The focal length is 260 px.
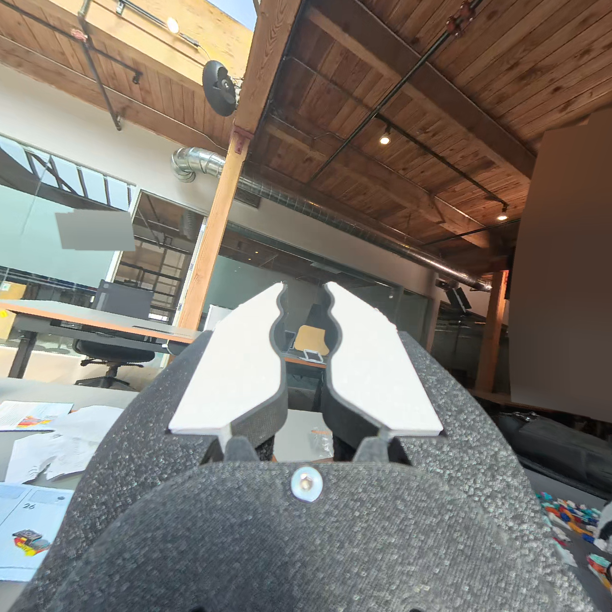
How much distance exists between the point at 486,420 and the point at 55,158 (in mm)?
4883

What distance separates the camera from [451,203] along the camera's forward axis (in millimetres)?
3989

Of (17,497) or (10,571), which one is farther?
(17,497)

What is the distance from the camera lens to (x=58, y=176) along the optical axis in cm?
327.6

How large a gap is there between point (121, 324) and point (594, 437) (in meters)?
2.29

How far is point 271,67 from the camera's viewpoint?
6.469 feet

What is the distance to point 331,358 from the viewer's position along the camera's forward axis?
82 mm

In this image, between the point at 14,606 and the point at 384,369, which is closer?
the point at 14,606

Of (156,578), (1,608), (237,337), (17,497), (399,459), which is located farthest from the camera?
(17,497)

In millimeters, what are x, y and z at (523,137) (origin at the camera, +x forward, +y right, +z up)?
(2658, 2255, 1740)

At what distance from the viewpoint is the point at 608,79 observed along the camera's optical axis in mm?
2011

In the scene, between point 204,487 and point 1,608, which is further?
point 1,608

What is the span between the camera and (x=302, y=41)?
7.416ft

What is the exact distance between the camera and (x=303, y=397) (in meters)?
3.96

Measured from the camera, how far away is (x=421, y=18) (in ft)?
6.31

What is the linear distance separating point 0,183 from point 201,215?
2.22 m

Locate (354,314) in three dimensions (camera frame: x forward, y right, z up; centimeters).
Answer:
(10.3, 2.0, -0.3)

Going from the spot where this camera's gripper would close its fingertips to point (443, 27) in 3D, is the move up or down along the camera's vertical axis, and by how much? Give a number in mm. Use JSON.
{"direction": "up", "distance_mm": 2099}

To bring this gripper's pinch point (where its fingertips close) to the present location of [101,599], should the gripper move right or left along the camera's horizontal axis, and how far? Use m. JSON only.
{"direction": "left", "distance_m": 0.029}

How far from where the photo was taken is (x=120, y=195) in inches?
140.04

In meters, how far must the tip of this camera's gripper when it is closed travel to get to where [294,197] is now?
3.58

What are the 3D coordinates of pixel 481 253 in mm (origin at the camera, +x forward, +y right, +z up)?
(4869, 3327, 994)

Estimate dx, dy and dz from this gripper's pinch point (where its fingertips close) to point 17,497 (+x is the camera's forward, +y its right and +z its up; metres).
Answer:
(0.137, -0.314, -0.219)

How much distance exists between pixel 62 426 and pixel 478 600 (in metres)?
0.53

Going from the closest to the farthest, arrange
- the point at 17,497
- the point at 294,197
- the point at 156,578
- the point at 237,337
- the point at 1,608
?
the point at 156,578 → the point at 237,337 → the point at 1,608 → the point at 17,497 → the point at 294,197

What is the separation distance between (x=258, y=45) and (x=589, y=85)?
2.65m

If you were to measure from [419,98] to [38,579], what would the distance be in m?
3.06
